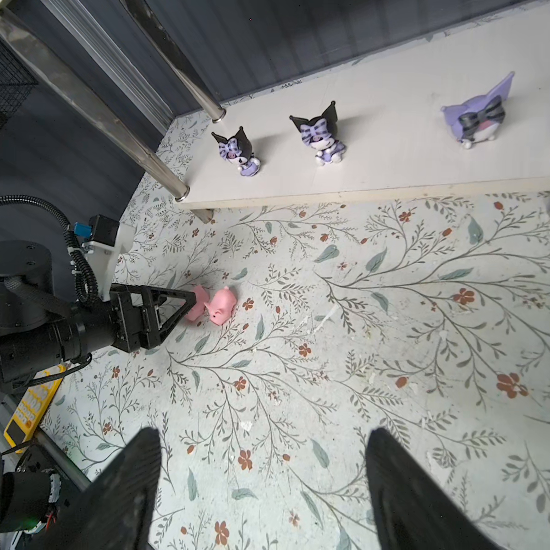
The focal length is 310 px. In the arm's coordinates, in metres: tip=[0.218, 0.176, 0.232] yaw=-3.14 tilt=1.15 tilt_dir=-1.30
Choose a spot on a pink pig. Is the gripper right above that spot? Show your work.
Pink pig: at (222, 302)
Spot straight below the gripper: (397, 475)
Gap right in the image ≈ -0.171 m
Gap up in the image ≈ 0.186 m
Image right, in the arm's axes = (cos(yaw), sin(yaw)) = (cos(-3.14), sin(-3.14)) = (-1.000, -0.002)
Image up, in the arm's axes = (-sin(yaw), cos(yaw)) = (0.002, -1.000)
Move = gap right × image right + gap up × image up = -0.171 × (-1.000, -0.002) + 0.186 × (0.002, -1.000) = (0.171, -0.186) m
Goal = tip + move = (0.218, 0.176) + (0.171, -0.186) = (0.389, -0.010) m
Distance to move = √(0.171² + (-0.186)²) = 0.253 m
Lined up (within 0.02 m)? 0.253 ≥ 0.02, so no
